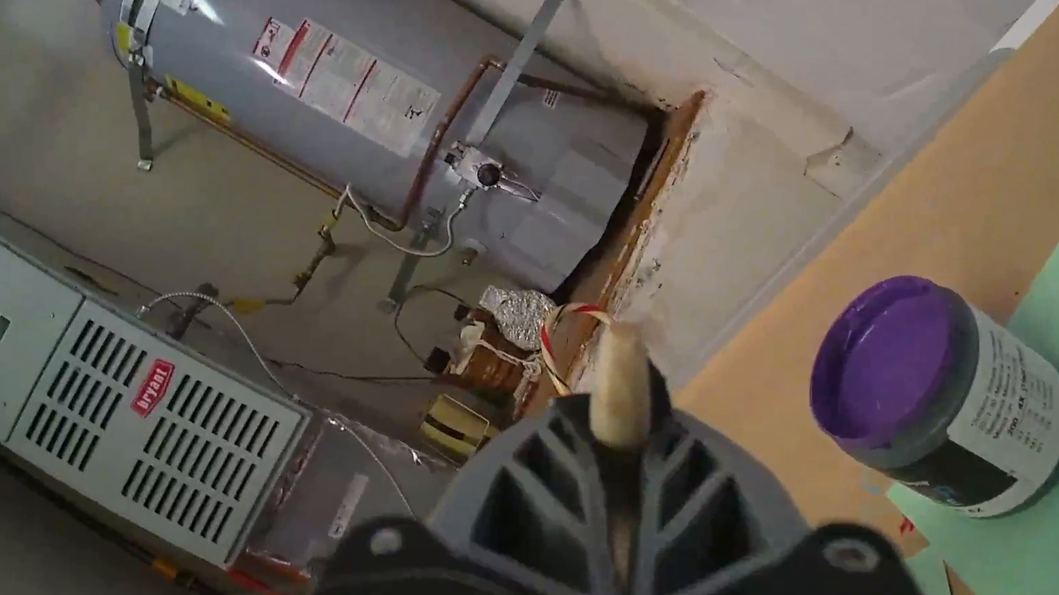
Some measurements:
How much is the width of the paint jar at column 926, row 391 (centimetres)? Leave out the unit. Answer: 6.6
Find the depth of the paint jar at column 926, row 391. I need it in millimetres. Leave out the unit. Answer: 211
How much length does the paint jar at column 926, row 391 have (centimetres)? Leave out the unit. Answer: 9.9
